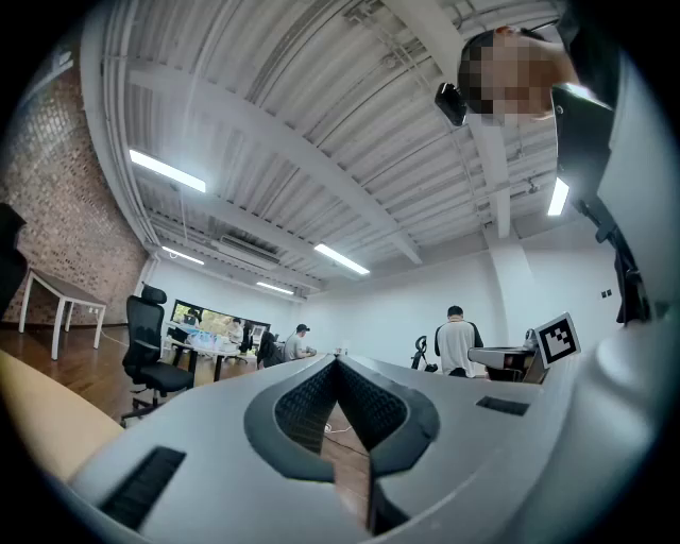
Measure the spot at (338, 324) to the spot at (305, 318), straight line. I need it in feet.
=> Just about 5.5 ft.
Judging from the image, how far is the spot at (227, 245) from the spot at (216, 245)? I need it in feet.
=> The distance is about 1.2 ft.
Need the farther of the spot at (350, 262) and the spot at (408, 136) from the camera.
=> That's the spot at (350, 262).
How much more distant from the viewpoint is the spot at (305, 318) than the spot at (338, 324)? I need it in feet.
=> 3.8 ft more distance.
